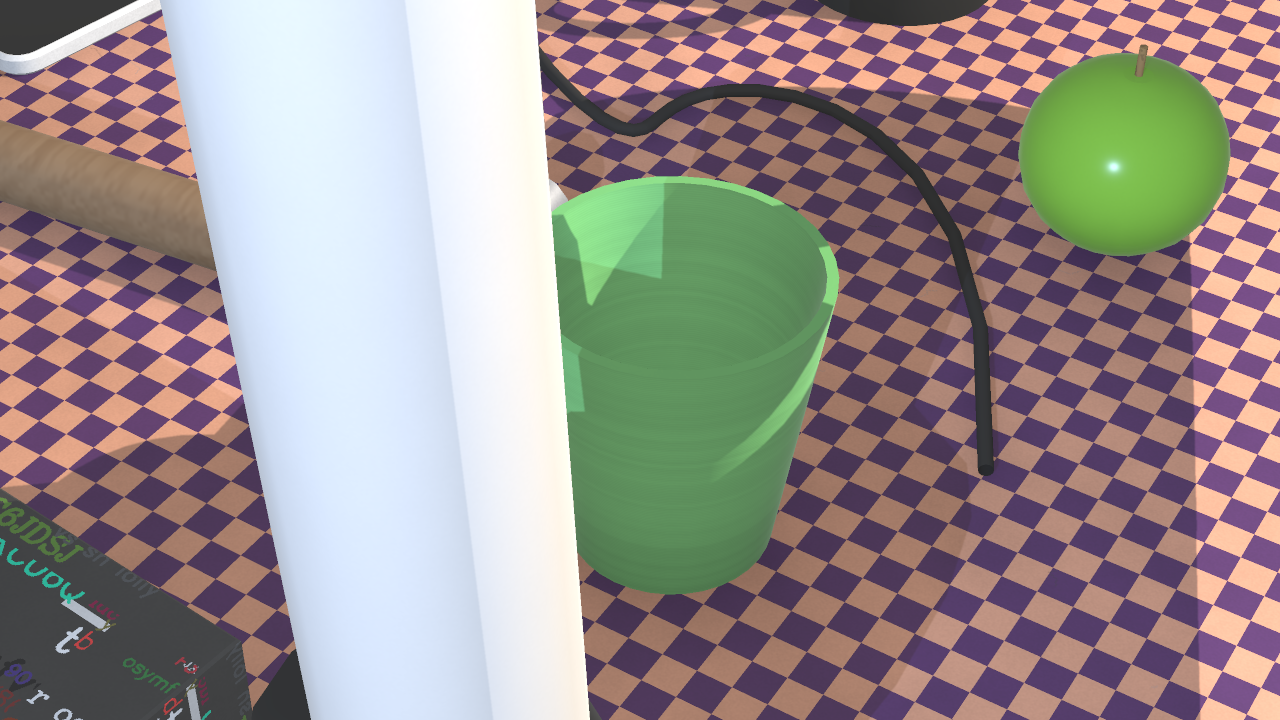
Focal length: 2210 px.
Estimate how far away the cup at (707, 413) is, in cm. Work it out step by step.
Actual size ≈ 10.9 cm
Endpoints: (689, 177), (720, 585)
Size in pixels = sqrt((720 - 689)^2 + (585 - 177)^2) = 409 px
Depth = focal length * actual size / size in pixels = 2210 * 10.9 / 409 = 58.9 cm
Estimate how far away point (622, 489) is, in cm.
56.2
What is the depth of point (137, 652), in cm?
49.9
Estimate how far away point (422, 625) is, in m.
0.345
